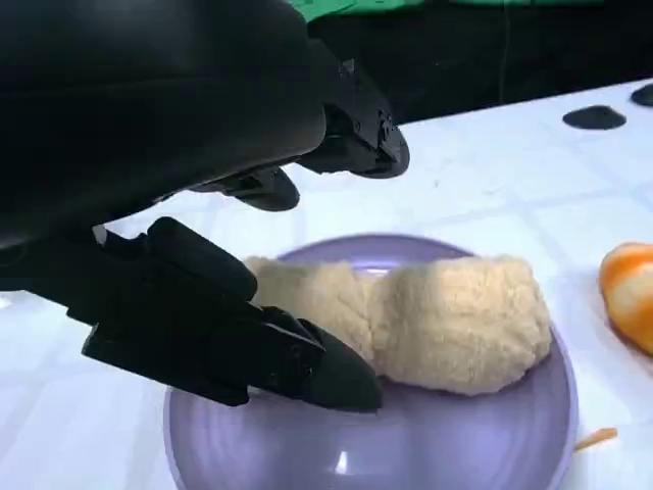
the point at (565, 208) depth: 32 centimeters
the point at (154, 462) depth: 21 centimeters
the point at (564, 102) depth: 49 centimeters
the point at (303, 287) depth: 20 centimeters
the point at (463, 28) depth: 70 centimeters
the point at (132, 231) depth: 41 centimeters
